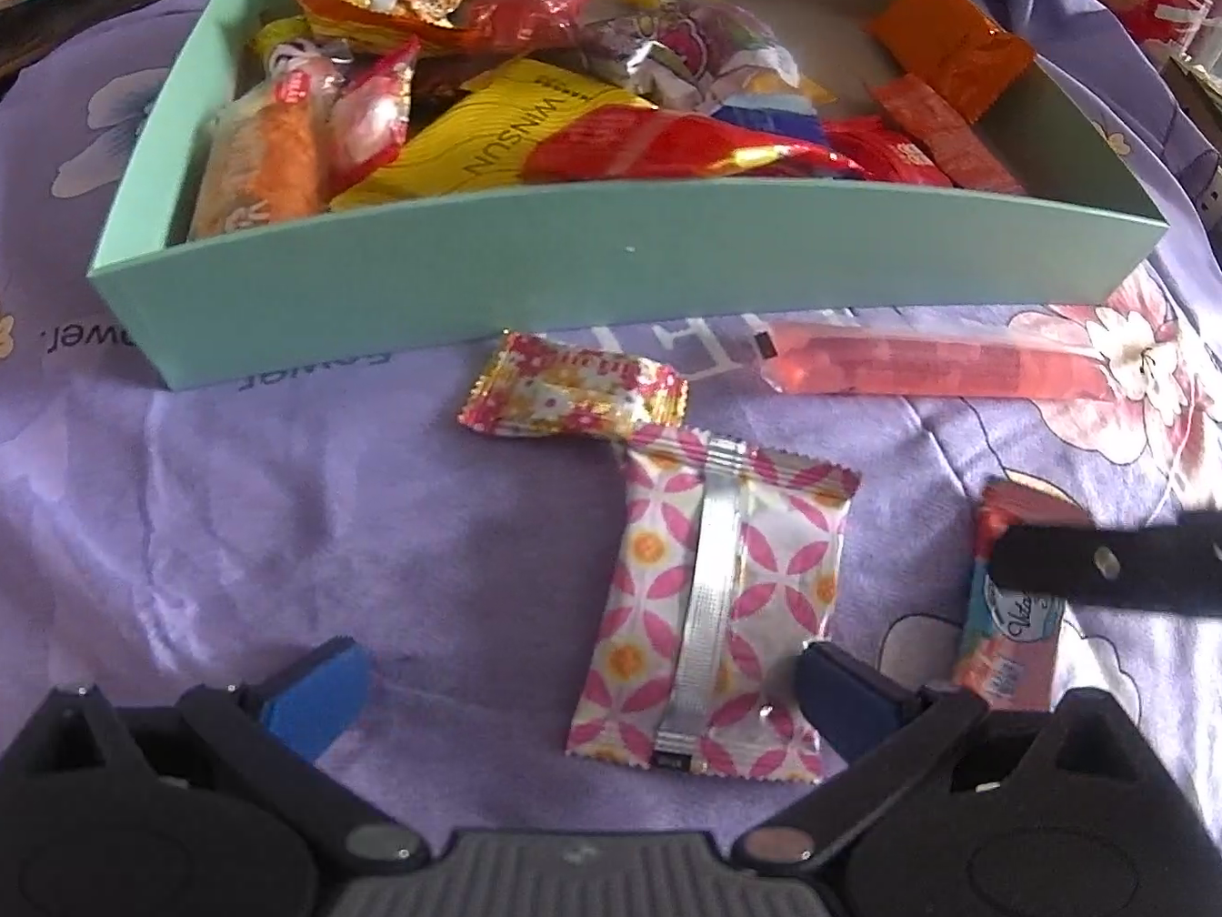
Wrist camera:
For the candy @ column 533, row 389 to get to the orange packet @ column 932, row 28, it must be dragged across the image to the right.
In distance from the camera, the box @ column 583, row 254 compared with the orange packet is closer.
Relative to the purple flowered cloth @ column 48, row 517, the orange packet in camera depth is farther.
